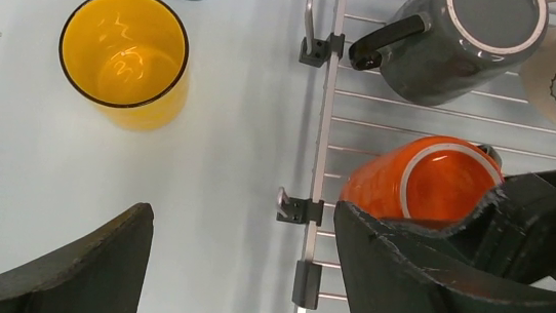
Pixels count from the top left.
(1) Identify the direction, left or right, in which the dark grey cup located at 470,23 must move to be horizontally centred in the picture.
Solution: left
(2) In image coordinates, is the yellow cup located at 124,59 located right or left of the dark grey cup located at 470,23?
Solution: left
